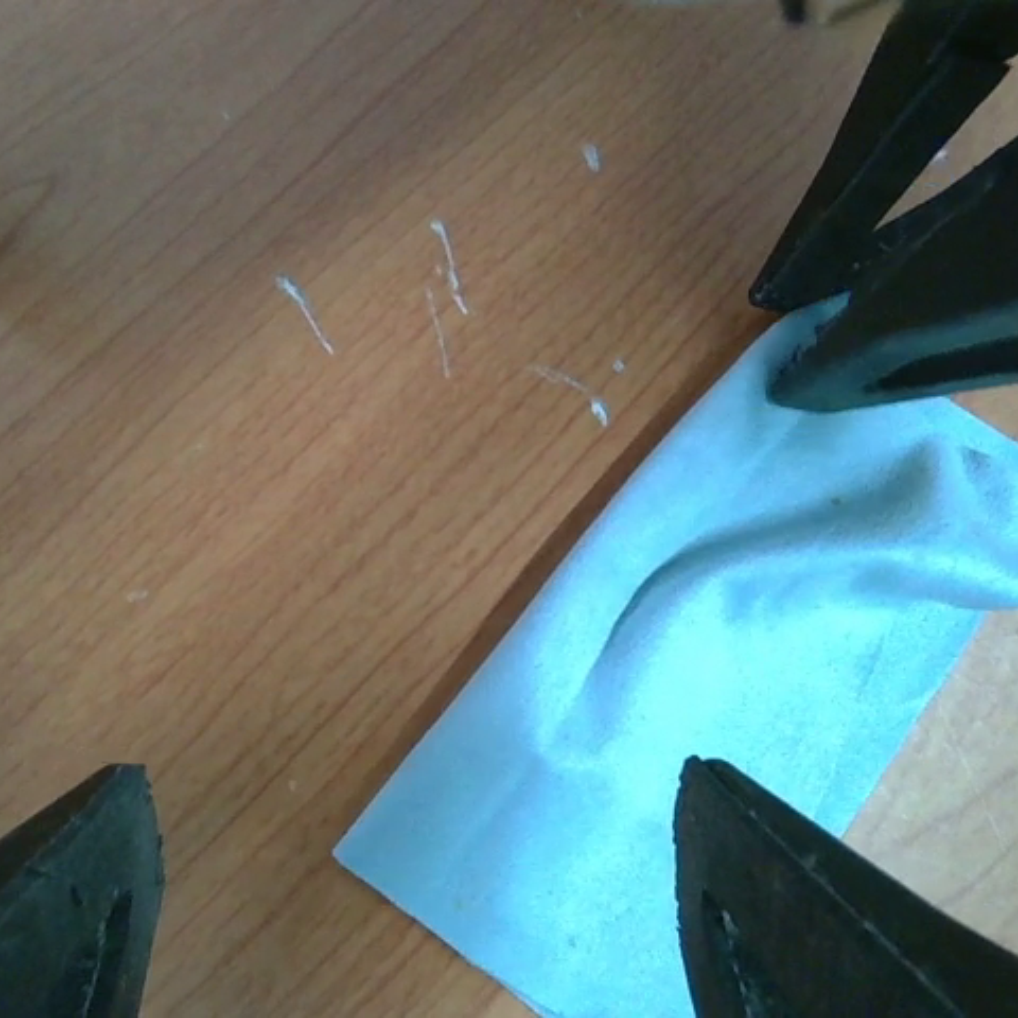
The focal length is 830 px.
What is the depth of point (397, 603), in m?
0.15
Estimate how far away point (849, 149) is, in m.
0.13
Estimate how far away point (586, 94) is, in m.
0.17
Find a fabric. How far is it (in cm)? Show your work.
Position in the image: (777, 592)
Edge pixels: (477, 964), (949, 404)
Size in pixels = √((949 − 477)² + (964 − 404)²) = 732 px
Real size ≈ 13.6 cm
Depth = focal length × real size ÷ size in pixels = 830 × 13.6 ÷ 732 = 15.4 cm
